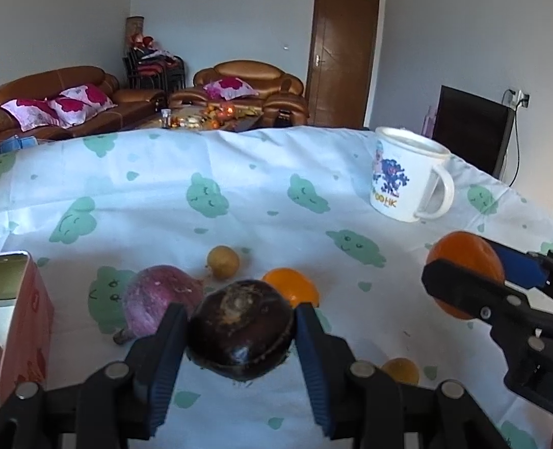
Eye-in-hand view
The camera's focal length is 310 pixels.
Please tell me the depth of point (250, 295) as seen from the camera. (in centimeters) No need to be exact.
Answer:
Approximately 12 centimeters.
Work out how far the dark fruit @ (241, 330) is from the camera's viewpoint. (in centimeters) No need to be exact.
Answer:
Approximately 11 centimeters.
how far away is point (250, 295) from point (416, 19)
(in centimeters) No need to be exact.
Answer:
Approximately 350 centimeters.
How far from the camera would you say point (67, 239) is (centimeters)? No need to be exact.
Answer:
Approximately 25 centimeters.
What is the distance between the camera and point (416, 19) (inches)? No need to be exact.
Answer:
Approximately 97 inches.
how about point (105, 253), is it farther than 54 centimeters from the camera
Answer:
No.
